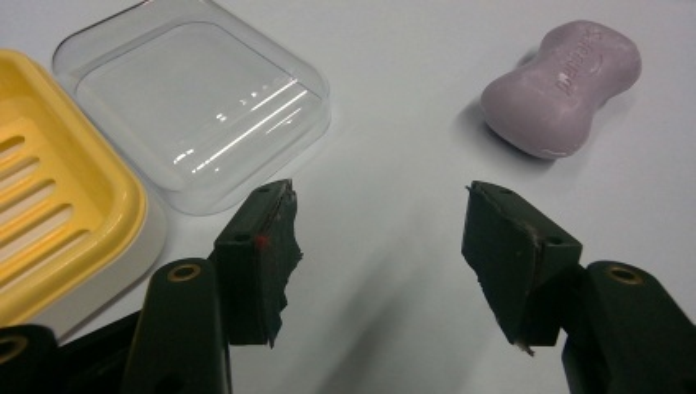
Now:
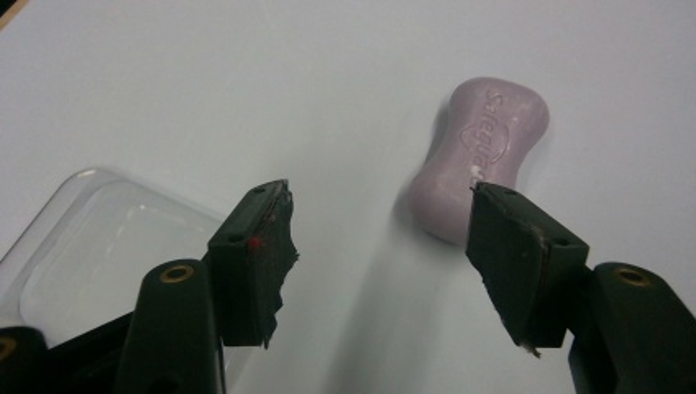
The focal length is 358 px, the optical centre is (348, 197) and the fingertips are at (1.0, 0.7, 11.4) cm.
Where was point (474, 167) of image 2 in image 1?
[562, 74]
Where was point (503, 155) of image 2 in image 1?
[593, 74]
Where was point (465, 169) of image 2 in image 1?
[553, 74]
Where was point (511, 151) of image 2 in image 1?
[601, 75]
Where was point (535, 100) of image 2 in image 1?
[633, 47]
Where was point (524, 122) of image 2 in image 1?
[619, 58]
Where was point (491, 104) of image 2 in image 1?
[589, 36]
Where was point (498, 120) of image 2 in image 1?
[593, 49]
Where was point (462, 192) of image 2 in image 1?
[546, 88]
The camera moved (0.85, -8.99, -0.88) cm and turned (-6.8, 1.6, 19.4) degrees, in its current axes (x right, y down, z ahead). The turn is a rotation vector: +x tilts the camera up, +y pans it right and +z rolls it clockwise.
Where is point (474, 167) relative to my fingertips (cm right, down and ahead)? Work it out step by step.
In image 1: (562, 74)
Lens distortion: small
With the camera's turn undone = (562, 74) rotated by (6.8, -1.6, -19.4) degrees = (499, -40)
Shift in y = -40 − 167 = -207 px
Pixels from centre = -40 − 197 = -237 px
Depth = (focal length × move down − pixels from centre × move ahead) / shift = (358 × (-8.99) − (-237) × (-0.88)) / (-207) = (-3218.42 − 208.56) / (-207) = -3426.98 / (-207) = 16.6 cm
Right of the camera = (x − centre x) × depth / focal length = (474 − 348) × 16.6 / 358 = 5.8 cm
Down from the camera = (y − centre y) × depth / focal length = (167 − 197) × 16.6 / 358 = -1.4 cm
From the fingertips = (right, down, depth) − fingertips = (5.8, -1.4, 16.6) − (1.0, 0.7, 11.4) = (4.8, -2.1, 5.2) cm
Would closing now pinch that exact spot? no
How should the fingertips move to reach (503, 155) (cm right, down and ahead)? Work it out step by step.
In image 1: (593, 74)
Lens distortion: small
With the camera's turn undone = (593, 74) rotated by (6.8, -1.6, -19.4) degrees = (530, -50)
Shift in y = -50 − 155 = -205 px
Pixels from centre = -50 − 197 = -247 px
Depth = (focal length × move down − pixels from centre × move ahead) / shift = (358 × (-8.99) − (-247) × (-0.88)) / (-205) = (-3218.42 − 217.36) / (-205) = -3435.78 / (-205) = 16.8 cm
Right of the camera = (x − centre x) × depth / focal length = (503 − 348) × 16.8 / 358 = 7.3 cm
Down from the camera = (y − centre y) × depth / focal length = (155 − 197) × 16.8 / 358 = -2.0 cm
From the fingertips = (right, down, depth) − fingertips = (7.3, -2.0, 16.8) − (1.0, 0.7, 11.4) = (6.3, -2.7, 5.4) cm
Would closing now pinch that exact spot? no
